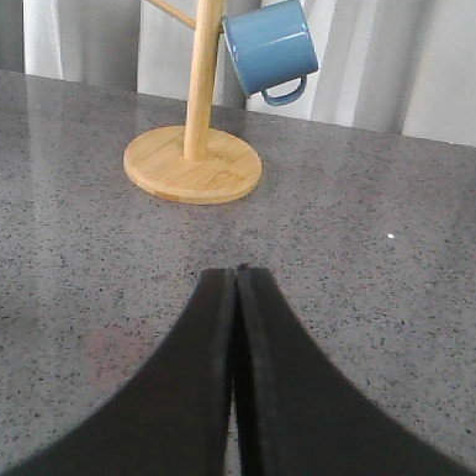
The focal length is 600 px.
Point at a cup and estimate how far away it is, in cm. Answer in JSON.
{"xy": [269, 38], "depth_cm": 49.2}
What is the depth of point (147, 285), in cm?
42.9
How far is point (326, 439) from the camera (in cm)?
6.3
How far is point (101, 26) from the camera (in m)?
0.72
